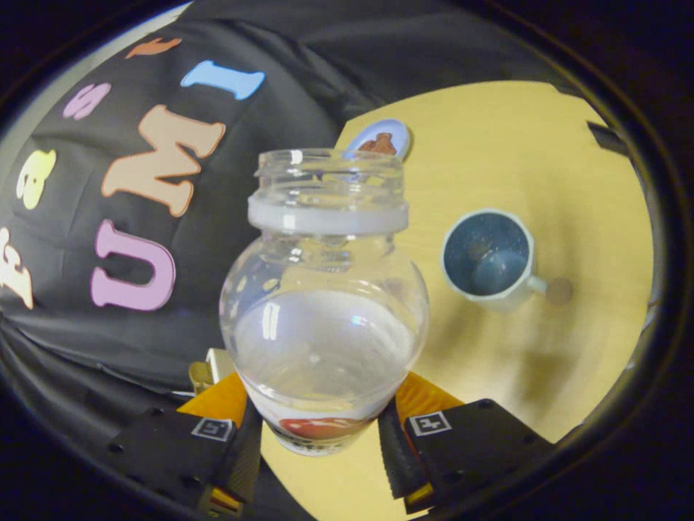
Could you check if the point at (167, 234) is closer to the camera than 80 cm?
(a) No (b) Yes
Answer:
b
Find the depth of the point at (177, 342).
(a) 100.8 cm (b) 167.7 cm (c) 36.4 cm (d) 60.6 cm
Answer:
d
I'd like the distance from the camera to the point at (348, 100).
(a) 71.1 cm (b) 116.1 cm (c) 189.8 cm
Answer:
a
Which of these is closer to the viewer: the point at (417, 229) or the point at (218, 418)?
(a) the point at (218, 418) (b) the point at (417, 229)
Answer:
a
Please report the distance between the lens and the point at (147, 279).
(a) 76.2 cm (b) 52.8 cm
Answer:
b
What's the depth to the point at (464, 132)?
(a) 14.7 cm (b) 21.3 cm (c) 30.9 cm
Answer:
c
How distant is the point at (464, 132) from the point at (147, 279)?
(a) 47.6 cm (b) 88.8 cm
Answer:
b
